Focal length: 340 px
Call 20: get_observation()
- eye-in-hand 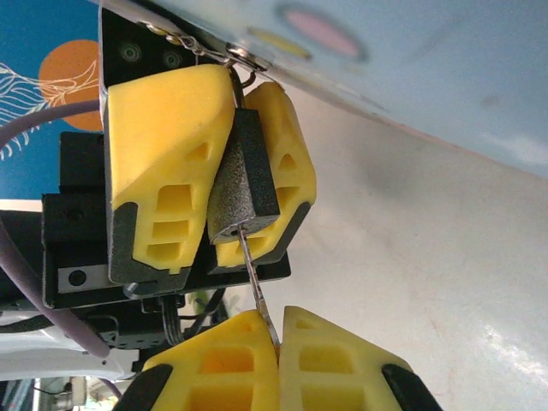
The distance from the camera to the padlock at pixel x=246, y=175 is 7.7 cm.
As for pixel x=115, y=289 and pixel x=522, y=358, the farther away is pixel x=115, y=289.
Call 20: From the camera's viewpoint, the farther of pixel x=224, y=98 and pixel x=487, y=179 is pixel x=487, y=179.
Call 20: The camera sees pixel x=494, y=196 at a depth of 12.0 cm.
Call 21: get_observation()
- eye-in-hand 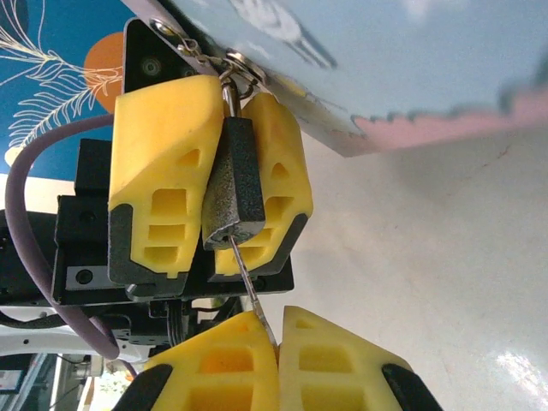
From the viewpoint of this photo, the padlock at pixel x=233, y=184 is 8.3 cm away.
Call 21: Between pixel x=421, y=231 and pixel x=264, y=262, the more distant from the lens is pixel x=421, y=231.
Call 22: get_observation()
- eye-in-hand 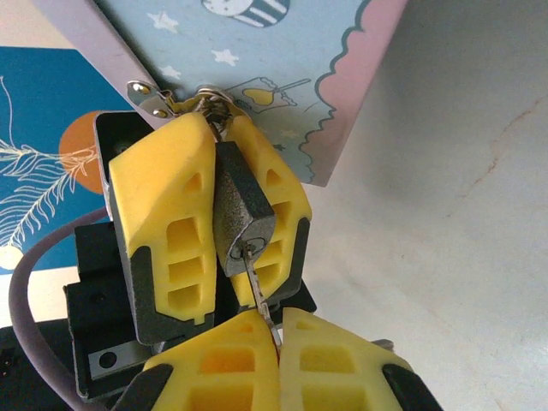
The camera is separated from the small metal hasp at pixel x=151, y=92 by 9.9 cm.
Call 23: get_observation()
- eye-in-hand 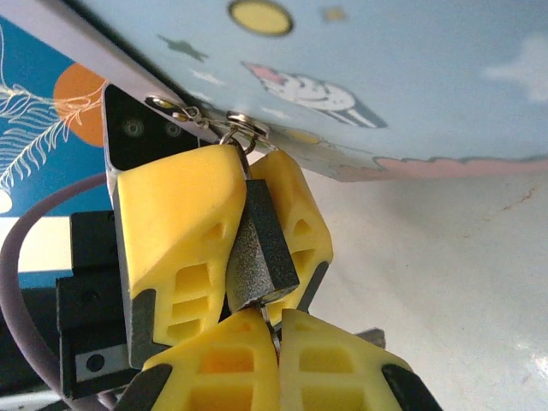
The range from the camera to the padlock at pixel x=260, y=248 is 7.4 cm.
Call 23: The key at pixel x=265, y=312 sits 8.5 cm from the camera.
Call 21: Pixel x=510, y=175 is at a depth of 12.9 cm.
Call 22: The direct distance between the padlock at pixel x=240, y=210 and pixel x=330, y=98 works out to 3.9 cm.
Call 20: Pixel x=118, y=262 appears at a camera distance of 9.6 cm.
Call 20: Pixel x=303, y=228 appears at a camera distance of 27.6 cm.
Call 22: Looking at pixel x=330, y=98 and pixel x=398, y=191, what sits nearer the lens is pixel x=330, y=98.
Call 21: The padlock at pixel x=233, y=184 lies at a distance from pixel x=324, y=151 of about 23.3 cm.
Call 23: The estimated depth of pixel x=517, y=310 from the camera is 12.0 cm.
